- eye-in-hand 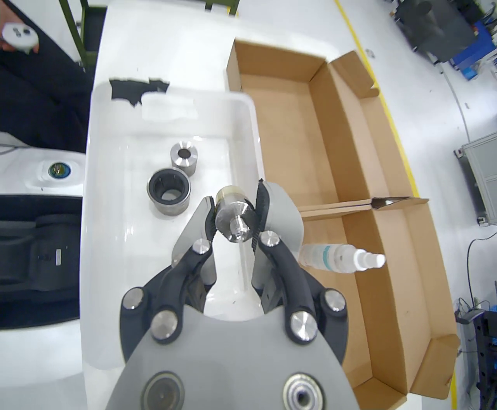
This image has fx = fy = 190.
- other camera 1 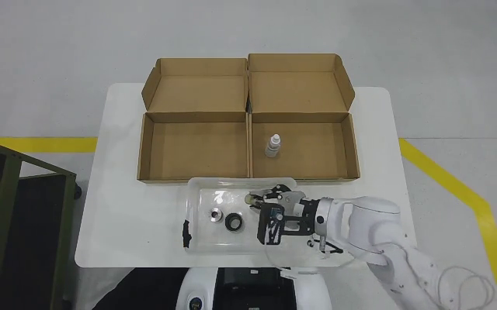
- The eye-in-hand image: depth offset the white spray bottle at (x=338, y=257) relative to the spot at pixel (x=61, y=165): -19.8 cm
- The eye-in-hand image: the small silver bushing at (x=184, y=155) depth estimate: 26.4 cm
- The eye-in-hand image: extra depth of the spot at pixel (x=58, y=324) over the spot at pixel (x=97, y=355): 22.6 cm
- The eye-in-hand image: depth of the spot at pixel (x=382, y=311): 30.2 cm
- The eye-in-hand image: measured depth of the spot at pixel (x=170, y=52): 35.7 cm
